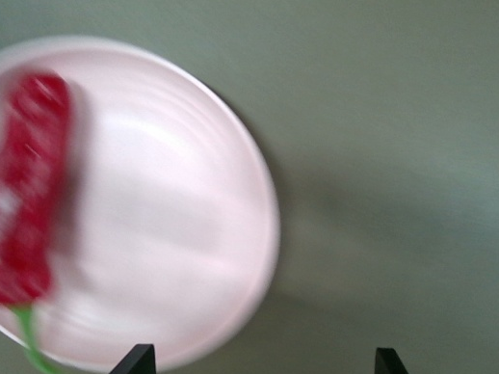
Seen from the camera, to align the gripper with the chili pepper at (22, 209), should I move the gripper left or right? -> left
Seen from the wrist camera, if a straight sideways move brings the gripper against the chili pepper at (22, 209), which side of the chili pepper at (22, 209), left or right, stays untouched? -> left
